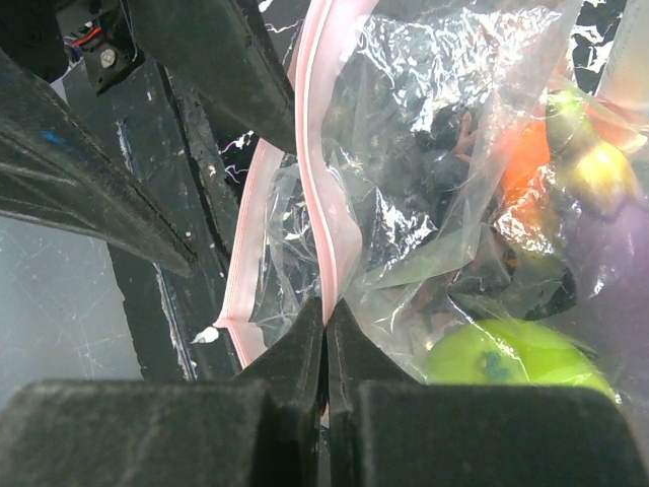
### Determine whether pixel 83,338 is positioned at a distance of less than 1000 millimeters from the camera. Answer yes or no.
yes

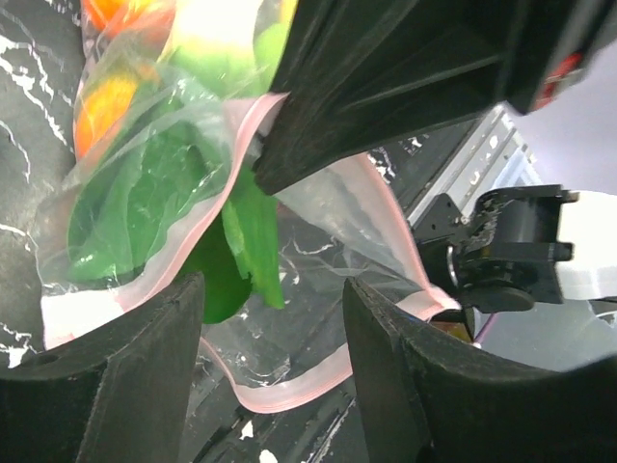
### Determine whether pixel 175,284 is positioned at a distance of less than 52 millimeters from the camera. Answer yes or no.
no

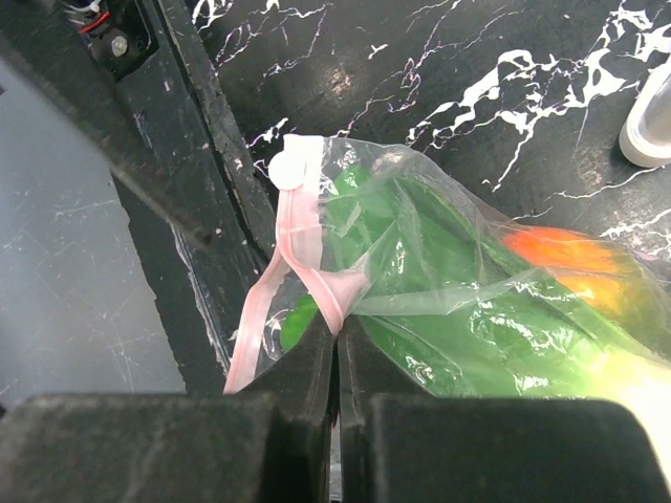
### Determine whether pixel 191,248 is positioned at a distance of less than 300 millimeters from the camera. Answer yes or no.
no

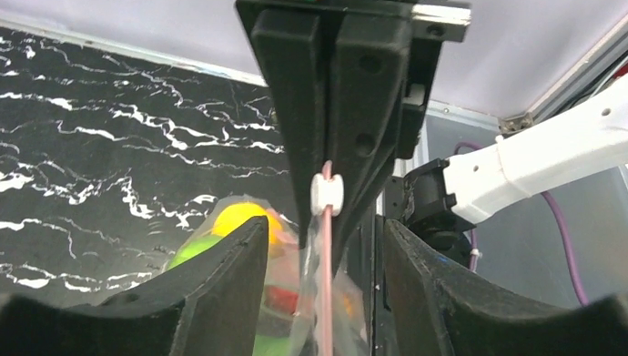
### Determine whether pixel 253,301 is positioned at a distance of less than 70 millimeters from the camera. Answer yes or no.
no

